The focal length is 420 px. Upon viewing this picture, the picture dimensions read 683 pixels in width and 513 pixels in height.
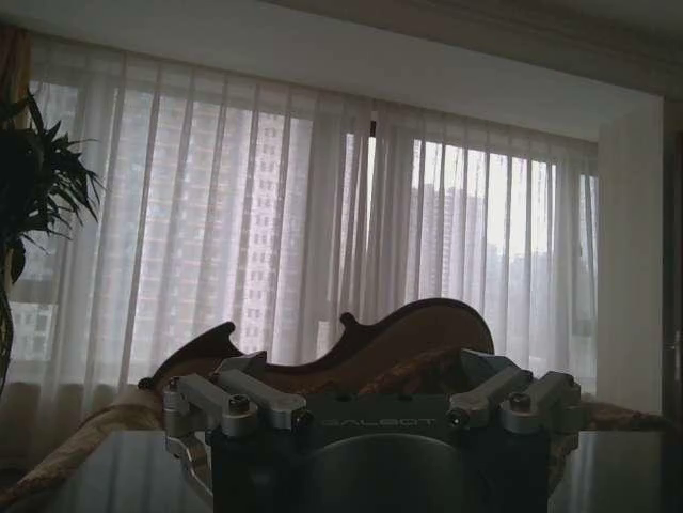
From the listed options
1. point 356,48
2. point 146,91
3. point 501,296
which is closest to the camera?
point 356,48

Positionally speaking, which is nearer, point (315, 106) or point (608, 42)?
point (608, 42)

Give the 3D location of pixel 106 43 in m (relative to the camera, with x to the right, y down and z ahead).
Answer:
(-1.245, -1.143, 2.185)

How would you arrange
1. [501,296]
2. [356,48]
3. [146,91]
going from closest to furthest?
1. [356,48]
2. [146,91]
3. [501,296]

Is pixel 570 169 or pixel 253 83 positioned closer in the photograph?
pixel 253 83

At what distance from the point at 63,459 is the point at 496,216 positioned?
2.728 m

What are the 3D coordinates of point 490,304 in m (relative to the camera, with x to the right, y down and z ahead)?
(0.998, 0.288, 2.872)

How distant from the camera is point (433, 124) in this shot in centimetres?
287.8

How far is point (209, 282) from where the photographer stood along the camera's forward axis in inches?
94.63

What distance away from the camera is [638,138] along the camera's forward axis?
2.324m

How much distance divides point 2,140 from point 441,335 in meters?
1.905

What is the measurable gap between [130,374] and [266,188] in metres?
1.281

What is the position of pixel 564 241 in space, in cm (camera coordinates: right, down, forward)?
(161.0, -15.3, 307.3)

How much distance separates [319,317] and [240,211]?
0.791 meters

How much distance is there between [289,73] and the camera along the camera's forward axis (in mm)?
2362

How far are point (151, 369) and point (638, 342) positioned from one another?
262.6 centimetres

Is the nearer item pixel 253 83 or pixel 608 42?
pixel 608 42

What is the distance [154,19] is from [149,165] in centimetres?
75.6

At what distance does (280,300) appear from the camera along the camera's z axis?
2.500m

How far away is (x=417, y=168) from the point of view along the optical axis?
282.3 cm

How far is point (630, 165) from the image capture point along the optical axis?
2364mm

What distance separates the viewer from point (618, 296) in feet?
7.811

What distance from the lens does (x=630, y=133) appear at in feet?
7.806
